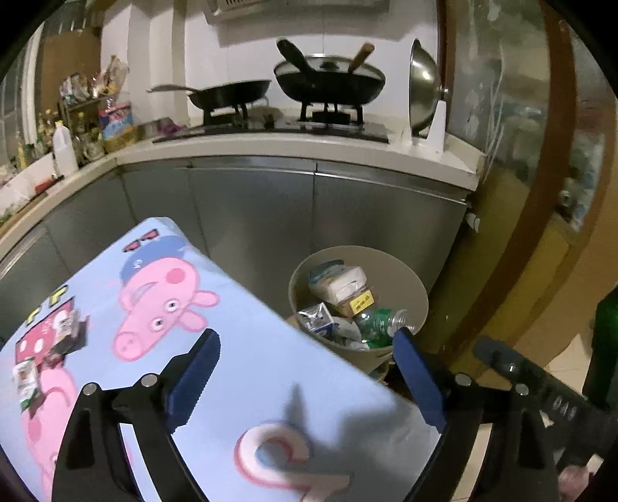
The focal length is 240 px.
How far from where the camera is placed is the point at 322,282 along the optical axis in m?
0.36

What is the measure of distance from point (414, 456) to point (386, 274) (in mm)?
312

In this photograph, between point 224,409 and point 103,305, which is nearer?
point 224,409

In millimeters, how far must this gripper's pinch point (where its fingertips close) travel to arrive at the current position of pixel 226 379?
144

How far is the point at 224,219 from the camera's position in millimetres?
671

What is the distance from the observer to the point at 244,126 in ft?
1.95

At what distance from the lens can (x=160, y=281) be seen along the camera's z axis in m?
0.30

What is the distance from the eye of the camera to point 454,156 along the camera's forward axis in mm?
478

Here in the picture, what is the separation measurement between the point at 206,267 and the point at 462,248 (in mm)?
576

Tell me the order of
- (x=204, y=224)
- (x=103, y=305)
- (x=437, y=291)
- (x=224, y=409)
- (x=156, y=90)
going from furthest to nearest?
(x=204, y=224)
(x=437, y=291)
(x=156, y=90)
(x=103, y=305)
(x=224, y=409)

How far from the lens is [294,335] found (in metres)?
0.25

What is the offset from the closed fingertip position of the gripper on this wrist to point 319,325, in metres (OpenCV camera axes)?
(0.021, 0.052, 0.210)

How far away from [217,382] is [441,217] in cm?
54.6

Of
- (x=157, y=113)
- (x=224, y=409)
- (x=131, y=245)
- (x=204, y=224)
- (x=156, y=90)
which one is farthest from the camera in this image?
(x=157, y=113)

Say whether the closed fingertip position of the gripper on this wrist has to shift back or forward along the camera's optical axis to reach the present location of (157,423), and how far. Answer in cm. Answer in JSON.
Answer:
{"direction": "back", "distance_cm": 8.1}

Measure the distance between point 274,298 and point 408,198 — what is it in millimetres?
556

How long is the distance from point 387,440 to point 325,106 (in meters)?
0.72

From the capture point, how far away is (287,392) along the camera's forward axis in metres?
0.21

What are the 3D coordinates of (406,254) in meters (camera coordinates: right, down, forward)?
(0.261, -0.030, 0.575)

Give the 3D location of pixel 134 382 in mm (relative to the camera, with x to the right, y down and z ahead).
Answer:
(-193, 132, 193)

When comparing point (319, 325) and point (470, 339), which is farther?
point (470, 339)

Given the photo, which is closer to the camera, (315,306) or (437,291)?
(315,306)

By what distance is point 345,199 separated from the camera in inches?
21.01

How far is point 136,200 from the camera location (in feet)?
2.39

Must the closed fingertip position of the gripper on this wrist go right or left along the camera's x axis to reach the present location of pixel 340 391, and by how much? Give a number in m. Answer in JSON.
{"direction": "right", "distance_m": 0.036}

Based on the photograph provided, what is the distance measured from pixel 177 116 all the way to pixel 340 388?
132.8 cm

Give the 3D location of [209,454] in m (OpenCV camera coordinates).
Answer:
(-0.090, 0.176, 0.156)
